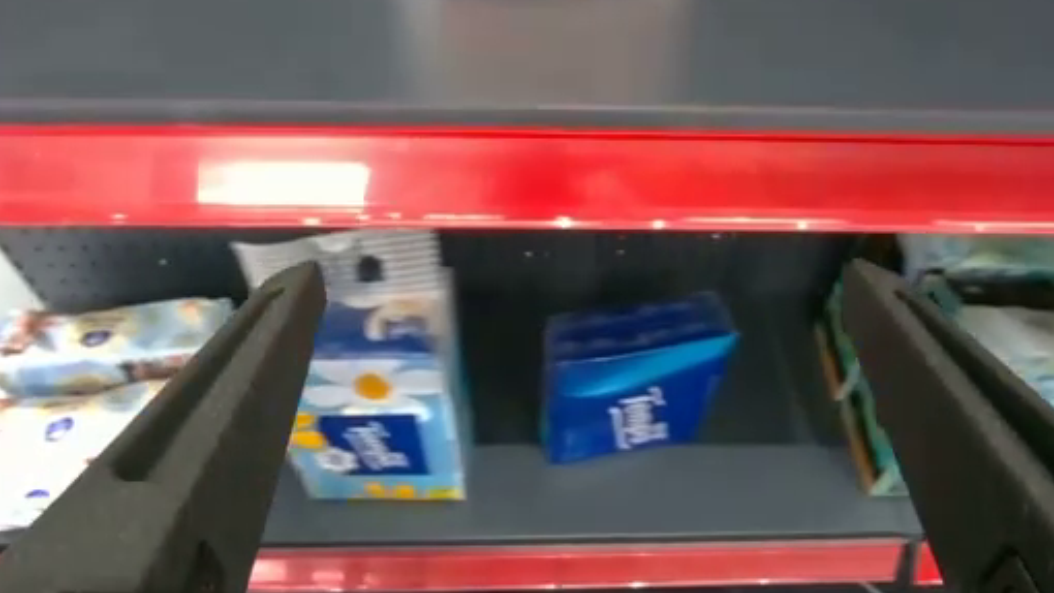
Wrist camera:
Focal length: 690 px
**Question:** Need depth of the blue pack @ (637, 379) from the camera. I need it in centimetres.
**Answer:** 54.2

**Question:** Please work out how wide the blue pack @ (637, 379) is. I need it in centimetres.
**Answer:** 14.8

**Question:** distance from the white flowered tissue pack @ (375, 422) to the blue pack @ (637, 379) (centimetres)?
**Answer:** 20.5

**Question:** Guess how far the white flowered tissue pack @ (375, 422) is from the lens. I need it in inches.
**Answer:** 19.9

